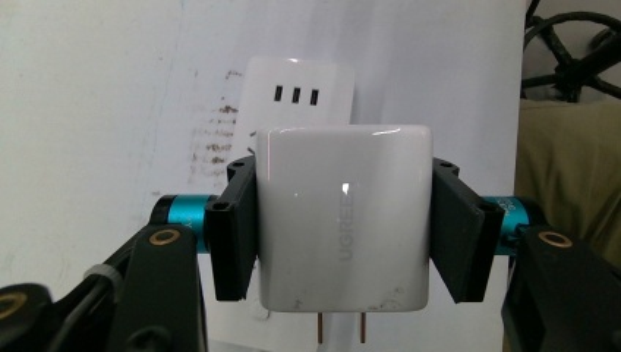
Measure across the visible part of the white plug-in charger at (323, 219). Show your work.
Real size: about 4.0 cm
Opposite edges: (259, 219), (428, 219)
Size in the image = 428 - 259 = 169 px
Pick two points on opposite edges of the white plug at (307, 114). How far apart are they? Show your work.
Real size: about 8.5 cm
Opposite edges: (240, 106), (349, 119)
Size in the image = sqrt((349 - 240)^2 + (119 - 106)^2) = 110 px
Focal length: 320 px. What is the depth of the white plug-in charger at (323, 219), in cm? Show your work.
Distance = focal length * real size / size in the image = 320 * 4.0 / 169 = 7.6 cm
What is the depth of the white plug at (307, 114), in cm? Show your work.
Distance = focal length * real size / size in the image = 320 * 8.5 / 110 = 24.7 cm
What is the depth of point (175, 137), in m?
0.28
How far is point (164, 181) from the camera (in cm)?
27.4
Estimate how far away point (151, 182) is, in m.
0.28
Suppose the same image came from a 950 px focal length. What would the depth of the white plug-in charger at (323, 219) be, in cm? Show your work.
Distance = focal length * real size / size in the image = 950 * 4.0 / 169 = 22.5 cm
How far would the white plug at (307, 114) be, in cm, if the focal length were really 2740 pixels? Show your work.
Distance = focal length * real size / size in the image = 2740 * 8.5 / 110 = 211.7 cm
